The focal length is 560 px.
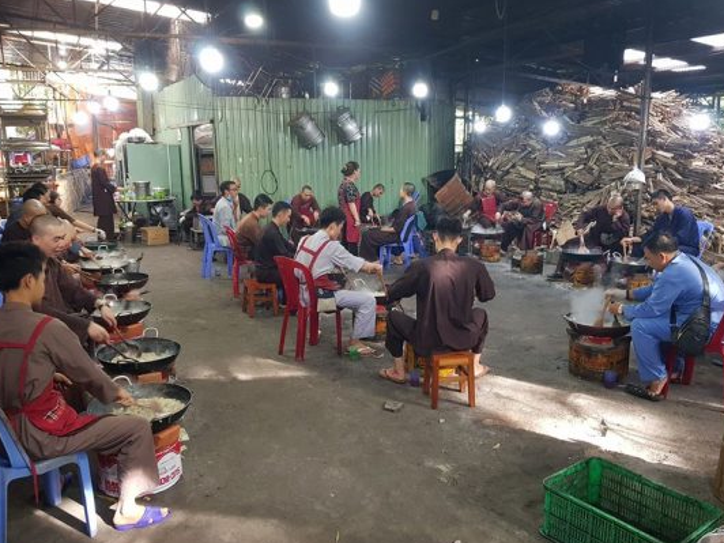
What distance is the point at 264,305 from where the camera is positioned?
826 centimetres

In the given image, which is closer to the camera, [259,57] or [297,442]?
[297,442]

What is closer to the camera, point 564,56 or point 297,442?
point 297,442

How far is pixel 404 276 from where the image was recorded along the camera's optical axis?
4.94 meters

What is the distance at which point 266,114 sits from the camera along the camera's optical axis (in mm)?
12298

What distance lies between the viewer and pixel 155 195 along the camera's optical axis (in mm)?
14282

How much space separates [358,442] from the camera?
169 inches

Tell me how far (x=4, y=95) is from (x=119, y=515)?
23.5 m

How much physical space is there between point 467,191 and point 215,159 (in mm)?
5927

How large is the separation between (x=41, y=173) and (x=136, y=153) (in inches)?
104

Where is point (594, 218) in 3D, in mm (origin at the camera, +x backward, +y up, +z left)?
(-10080, 953, -4173)

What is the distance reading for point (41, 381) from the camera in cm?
285

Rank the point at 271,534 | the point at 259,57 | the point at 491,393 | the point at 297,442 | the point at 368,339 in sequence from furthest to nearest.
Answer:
1. the point at 259,57
2. the point at 368,339
3. the point at 491,393
4. the point at 297,442
5. the point at 271,534

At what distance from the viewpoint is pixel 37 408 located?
2890 mm

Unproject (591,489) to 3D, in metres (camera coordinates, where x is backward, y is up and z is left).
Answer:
(-3.35, -1.31, -1.38)

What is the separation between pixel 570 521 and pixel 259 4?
35.5ft

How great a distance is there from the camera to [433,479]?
3779mm

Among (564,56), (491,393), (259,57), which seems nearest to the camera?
(491,393)

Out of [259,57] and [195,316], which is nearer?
[195,316]

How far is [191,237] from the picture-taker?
1376 cm

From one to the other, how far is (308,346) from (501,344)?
227cm

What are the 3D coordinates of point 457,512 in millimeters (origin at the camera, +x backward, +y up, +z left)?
(-3418, -1479, -589)

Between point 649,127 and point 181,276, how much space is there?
10481mm
